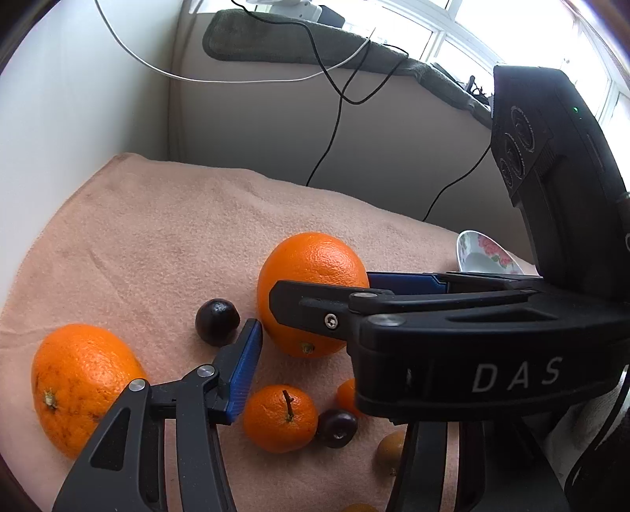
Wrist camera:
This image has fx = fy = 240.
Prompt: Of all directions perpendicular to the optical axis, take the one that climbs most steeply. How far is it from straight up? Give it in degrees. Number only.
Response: 46

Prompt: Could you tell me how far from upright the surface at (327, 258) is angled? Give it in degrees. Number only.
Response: 80

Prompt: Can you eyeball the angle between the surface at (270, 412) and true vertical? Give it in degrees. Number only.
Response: 74

